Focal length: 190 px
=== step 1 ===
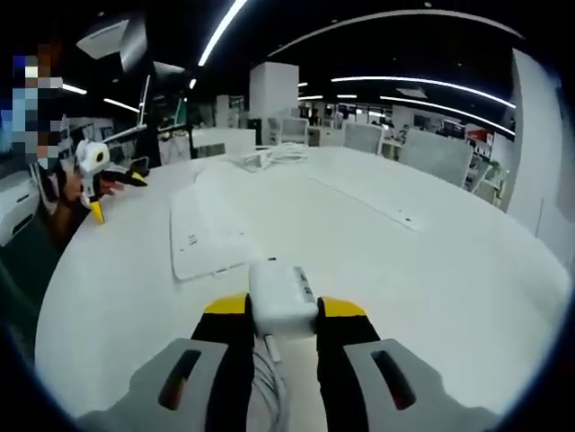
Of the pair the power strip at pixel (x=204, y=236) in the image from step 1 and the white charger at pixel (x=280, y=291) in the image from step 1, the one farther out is the power strip.
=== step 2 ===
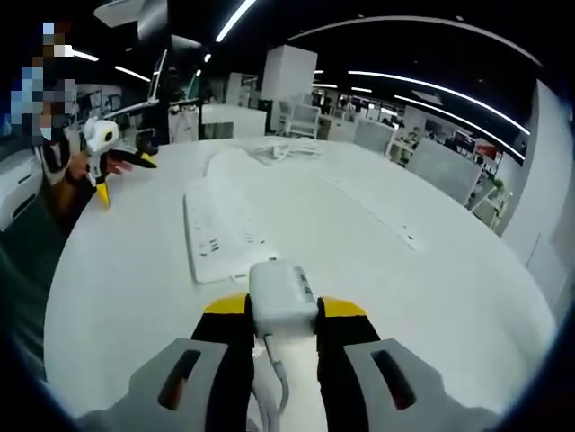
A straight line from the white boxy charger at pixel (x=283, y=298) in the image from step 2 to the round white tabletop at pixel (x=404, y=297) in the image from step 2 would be 18.9 centimetres long.
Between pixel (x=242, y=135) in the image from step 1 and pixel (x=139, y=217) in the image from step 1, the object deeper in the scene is pixel (x=242, y=135) in the image from step 1.
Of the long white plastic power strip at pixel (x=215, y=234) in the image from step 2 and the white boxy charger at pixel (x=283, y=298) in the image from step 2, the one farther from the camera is the long white plastic power strip.
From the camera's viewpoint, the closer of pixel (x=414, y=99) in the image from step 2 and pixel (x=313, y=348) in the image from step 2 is pixel (x=313, y=348) in the image from step 2.
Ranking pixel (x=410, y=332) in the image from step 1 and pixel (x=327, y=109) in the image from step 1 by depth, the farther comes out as pixel (x=327, y=109) in the image from step 1.
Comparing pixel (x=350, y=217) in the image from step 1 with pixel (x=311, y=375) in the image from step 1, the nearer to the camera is pixel (x=311, y=375) in the image from step 1.
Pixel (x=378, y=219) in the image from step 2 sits 34.1 centimetres from the camera.
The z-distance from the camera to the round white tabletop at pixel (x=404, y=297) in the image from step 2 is 19.1 centimetres.
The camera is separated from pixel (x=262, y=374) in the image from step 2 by 11.4 centimetres.
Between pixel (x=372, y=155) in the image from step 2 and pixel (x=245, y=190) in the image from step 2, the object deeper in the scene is pixel (x=372, y=155) in the image from step 2.
